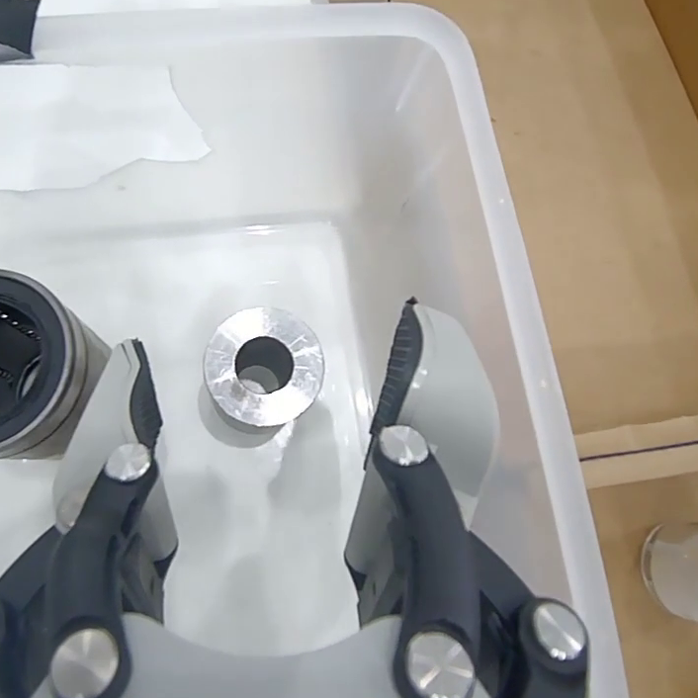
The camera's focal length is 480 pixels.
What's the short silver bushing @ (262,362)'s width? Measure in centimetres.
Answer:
3.7 cm
